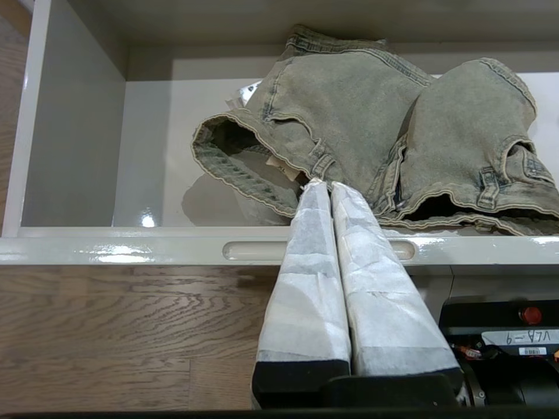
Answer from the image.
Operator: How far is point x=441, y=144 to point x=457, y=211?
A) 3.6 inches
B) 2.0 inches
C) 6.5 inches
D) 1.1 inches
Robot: A
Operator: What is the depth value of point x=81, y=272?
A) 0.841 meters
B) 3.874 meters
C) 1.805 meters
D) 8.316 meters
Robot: A
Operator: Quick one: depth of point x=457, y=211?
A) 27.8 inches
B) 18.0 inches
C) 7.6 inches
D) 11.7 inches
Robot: D
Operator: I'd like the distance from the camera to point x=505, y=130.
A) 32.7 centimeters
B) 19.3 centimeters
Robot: A
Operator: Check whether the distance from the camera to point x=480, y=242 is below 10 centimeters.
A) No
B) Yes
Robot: A
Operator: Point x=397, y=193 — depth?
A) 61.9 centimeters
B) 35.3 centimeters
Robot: B
